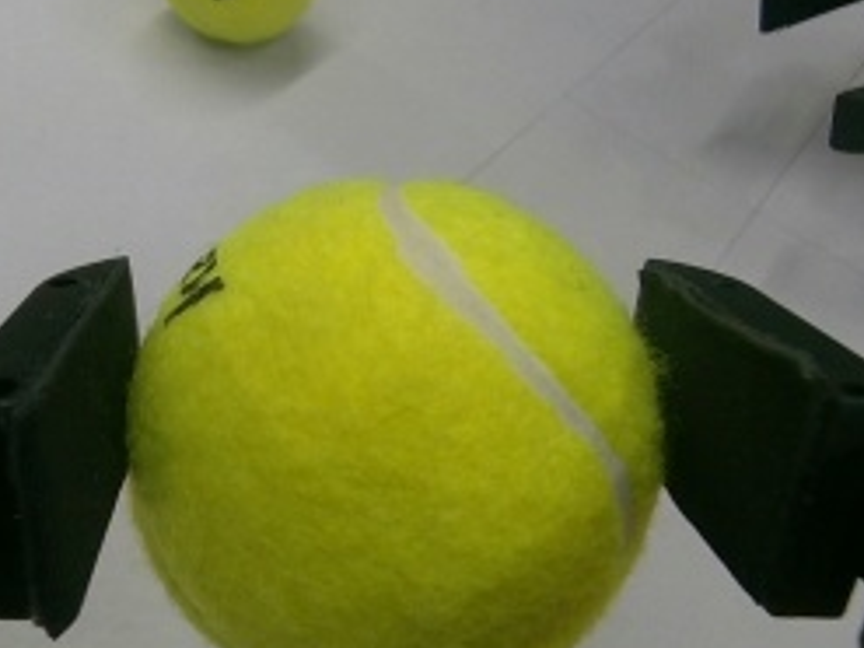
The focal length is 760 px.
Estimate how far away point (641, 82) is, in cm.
34.5
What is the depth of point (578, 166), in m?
0.304
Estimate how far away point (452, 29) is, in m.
0.344
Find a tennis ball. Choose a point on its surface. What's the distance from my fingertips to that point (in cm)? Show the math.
Where the fingertips would meet: at (369, 345), depth ≈ 10.8 cm
Tennis ball: at (393, 418), depth ≈ 6.7 cm
Forward = object depth − fingertip depth = 6.7 − 10.8 = -4.1 cm
Right of the fingertips ≈ 0.0 cm
Down from the fingertips ≈ 0.8 cm
Distance = √(forward² + right² + down²) = √((-4.1)² + 0.0² + 0.8²) = 4.2 cm
